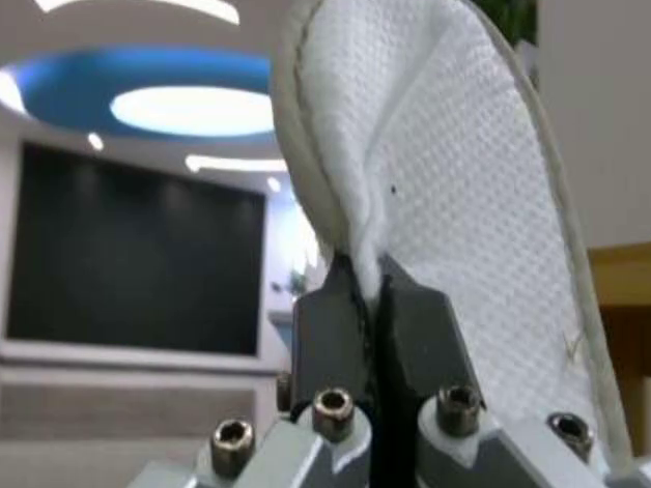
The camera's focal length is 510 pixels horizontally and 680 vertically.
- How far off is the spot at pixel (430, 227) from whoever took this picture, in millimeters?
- 156 mm
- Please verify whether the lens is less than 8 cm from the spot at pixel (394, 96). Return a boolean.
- false
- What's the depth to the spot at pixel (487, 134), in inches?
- 6.7 in
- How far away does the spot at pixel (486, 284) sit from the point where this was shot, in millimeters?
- 155 mm
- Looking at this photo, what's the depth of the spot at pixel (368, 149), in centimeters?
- 15.3 cm
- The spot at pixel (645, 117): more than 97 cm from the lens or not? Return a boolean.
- true
